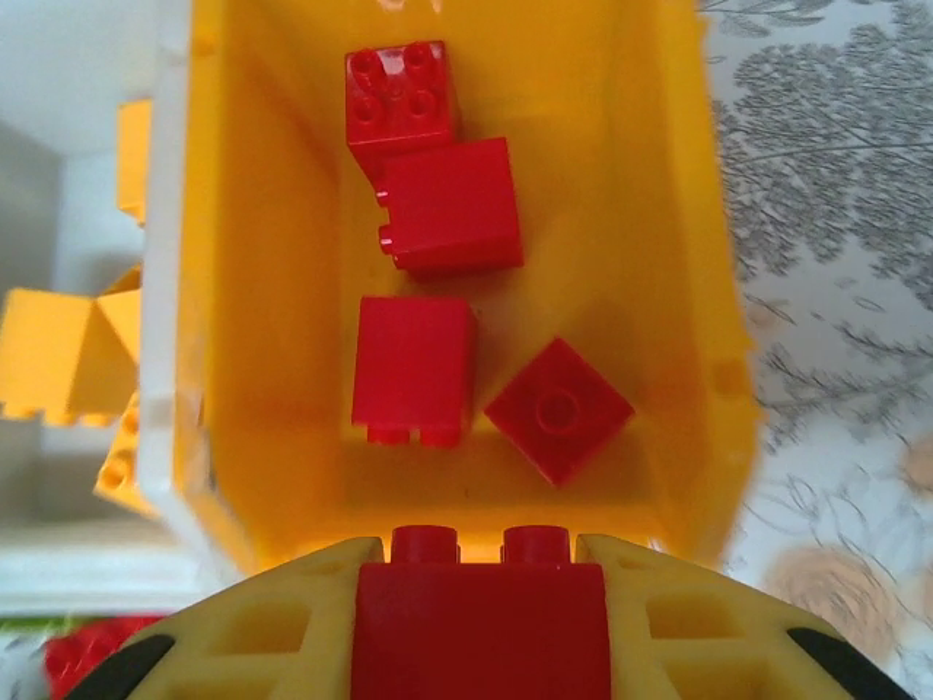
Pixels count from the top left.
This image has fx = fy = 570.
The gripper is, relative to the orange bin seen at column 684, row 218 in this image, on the left.
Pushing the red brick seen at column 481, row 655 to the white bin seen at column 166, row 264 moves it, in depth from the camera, farther
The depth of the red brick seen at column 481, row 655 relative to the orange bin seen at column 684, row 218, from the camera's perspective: closer.
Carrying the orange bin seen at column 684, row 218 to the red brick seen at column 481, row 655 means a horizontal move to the left in the frame.
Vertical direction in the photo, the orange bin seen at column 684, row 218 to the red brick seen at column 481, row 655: down.
